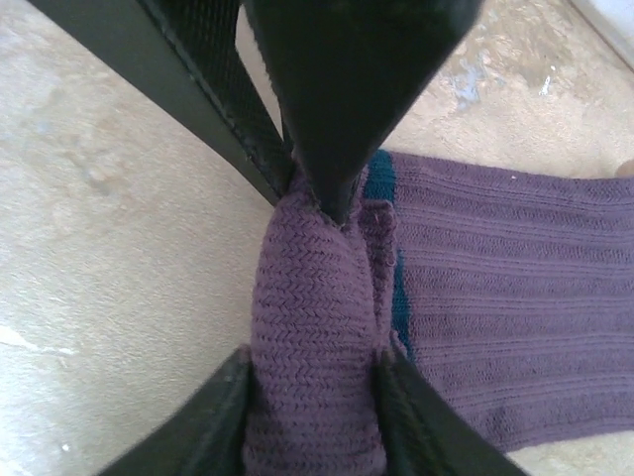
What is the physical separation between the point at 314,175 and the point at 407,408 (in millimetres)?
42

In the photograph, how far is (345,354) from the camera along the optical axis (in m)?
0.074

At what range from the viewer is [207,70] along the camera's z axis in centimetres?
5.4

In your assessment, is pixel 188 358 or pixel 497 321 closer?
pixel 188 358

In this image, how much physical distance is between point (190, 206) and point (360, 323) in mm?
58

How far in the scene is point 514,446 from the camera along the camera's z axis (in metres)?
0.112

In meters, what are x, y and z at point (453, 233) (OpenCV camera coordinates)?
(0.043, -0.001, 0.122)

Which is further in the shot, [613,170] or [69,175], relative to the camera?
[613,170]

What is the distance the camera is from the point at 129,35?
0.047 meters

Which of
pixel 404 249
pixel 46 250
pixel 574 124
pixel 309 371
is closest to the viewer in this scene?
pixel 309 371

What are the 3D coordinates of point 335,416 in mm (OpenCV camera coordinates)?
(4, 33, 71)

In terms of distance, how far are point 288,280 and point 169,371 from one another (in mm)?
45

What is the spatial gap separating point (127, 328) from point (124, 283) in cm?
1.1

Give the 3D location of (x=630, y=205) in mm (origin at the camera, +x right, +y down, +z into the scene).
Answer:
(123, -12, 150)

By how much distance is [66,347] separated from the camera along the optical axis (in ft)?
0.297

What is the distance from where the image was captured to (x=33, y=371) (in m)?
0.088

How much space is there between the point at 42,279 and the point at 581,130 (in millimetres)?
204

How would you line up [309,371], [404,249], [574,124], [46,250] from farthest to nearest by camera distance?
[574,124] > [404,249] > [46,250] > [309,371]

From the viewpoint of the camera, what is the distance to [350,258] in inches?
3.28

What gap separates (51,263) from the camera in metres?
0.093

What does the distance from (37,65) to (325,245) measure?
0.092 m

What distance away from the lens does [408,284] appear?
11.2cm

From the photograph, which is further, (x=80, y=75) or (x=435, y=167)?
(x=435, y=167)
